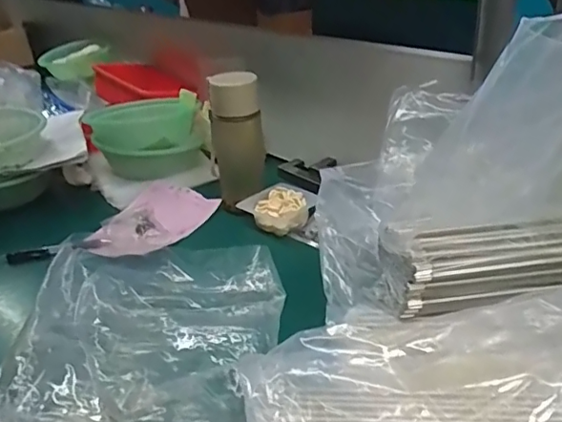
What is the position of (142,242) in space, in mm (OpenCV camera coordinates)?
(-184, 41, 713)

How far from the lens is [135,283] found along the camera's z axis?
0.66 m

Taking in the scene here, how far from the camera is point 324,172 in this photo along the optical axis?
61.8 cm

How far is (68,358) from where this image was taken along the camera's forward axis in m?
0.52

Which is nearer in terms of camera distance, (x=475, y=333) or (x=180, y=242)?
(x=475, y=333)

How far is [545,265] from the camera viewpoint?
1.488 ft

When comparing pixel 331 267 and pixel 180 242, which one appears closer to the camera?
pixel 331 267

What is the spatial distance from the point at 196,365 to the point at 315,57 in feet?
2.81

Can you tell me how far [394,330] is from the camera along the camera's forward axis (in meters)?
0.40

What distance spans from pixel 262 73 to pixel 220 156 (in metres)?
0.53

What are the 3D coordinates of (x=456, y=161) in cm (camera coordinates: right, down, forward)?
(19.0, -5.3, 57.8)

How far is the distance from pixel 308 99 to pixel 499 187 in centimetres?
64.5

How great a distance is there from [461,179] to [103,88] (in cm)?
78.1

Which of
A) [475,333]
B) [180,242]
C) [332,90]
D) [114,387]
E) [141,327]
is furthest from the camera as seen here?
[332,90]

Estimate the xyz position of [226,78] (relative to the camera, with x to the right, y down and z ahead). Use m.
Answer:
(-0.075, -0.182, 0.739)

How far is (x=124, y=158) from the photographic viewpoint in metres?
0.84

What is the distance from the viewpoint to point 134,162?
0.85 meters

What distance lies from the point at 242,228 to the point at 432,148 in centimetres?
30.3

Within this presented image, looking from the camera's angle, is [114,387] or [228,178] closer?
[114,387]

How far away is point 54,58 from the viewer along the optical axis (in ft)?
4.21

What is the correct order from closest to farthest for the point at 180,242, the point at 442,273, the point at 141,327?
the point at 442,273 → the point at 141,327 → the point at 180,242

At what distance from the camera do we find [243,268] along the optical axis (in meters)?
0.62

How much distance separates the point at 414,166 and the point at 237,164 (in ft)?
0.90
